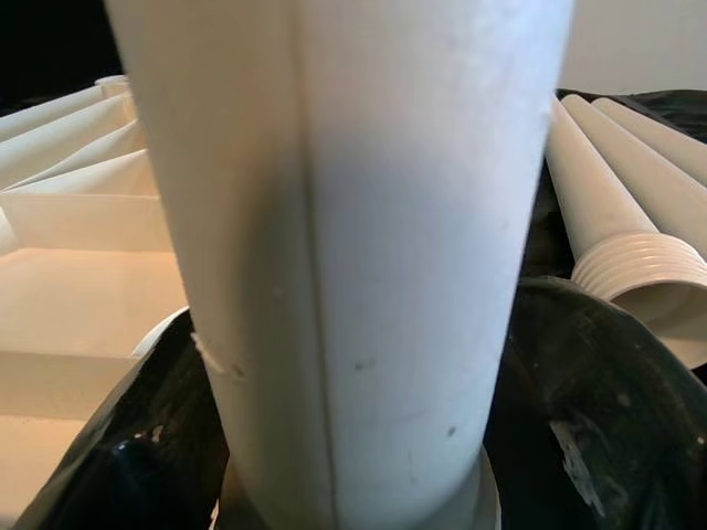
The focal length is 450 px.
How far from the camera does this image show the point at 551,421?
2.60 inches

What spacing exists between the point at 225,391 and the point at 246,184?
1.06 inches

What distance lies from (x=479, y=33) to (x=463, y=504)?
6.0 centimetres

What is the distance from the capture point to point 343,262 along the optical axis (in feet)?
0.153

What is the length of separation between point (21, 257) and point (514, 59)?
284mm

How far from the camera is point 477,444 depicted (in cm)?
6.3

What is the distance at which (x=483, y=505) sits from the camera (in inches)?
2.58

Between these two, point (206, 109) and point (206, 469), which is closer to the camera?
point (206, 109)

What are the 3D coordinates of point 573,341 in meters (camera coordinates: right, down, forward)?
(0.033, 0.012, 0.066)

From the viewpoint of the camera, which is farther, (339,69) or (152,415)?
(152,415)

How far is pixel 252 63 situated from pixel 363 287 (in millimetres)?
24

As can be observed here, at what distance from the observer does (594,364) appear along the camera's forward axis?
6.3 cm

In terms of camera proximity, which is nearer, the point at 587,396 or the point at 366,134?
the point at 366,134

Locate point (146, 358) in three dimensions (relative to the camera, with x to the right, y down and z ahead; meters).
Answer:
(-0.031, 0.015, 0.067)

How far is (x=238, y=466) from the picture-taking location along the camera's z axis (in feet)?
0.205

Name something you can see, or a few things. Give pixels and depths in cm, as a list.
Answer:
- leg (354, 255): 4.6 cm

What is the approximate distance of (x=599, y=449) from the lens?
6.1cm

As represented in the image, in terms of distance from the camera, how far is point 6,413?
0.496 feet
